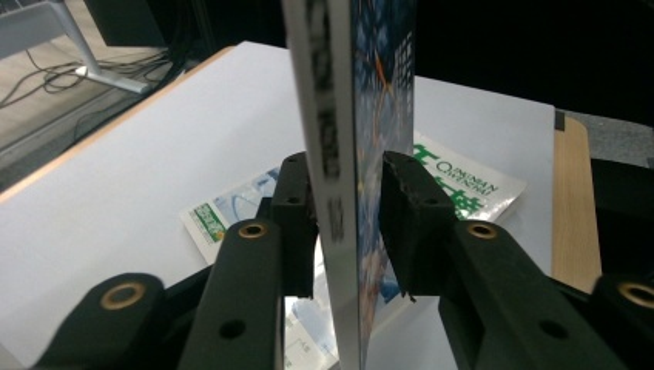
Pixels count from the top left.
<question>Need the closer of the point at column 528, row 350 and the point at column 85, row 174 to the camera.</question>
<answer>The point at column 528, row 350 is in front.</answer>
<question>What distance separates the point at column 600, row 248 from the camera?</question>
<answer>Somewhere near 40.1 centimeters.</answer>
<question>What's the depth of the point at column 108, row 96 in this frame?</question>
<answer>About 171.3 centimeters.</answer>
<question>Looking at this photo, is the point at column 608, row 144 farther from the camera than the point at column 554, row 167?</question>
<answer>yes</answer>
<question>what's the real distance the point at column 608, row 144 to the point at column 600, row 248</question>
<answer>The distance is about 137.7 centimeters.</answer>
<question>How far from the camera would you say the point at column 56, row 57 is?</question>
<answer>I'd estimate 200.3 centimeters.</answer>
